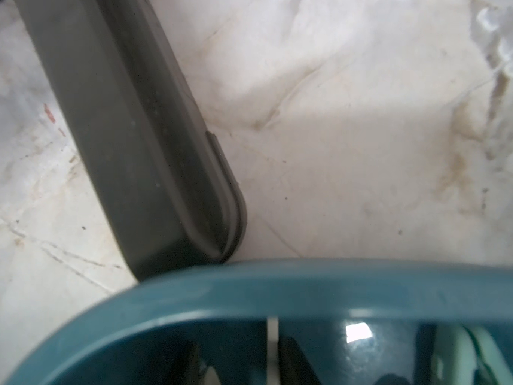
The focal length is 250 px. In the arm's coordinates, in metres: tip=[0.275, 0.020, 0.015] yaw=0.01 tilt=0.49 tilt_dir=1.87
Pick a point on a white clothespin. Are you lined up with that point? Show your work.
White clothespin: at (273, 360)
Spot straight below the gripper: (243, 351)
Offset right in the picture ~ 0.011 m
Offset up in the picture ~ 0.001 m
Picture right, in the arm's axes = (cos(yaw), sin(yaw)) = (cos(0.01), sin(0.01)) = (1.000, 0.010)
Picture up, in the arm's axes = (-sin(yaw), cos(yaw)) = (-0.010, 1.000)
Move = offset right * picture right + offset up * picture up = 0.011 * (1.000, 0.010) + 0.001 * (-0.010, 1.000) = (0.011, 0.001) m
Target = tip + move = (0.275, 0.020) + (0.011, 0.001) = (0.286, 0.021) m
Distance to move = sqrt(0.011**2 + 0.001**2) = 0.011 m
Lined up (within 0.02 m)? 0.011 < 0.02, so yes
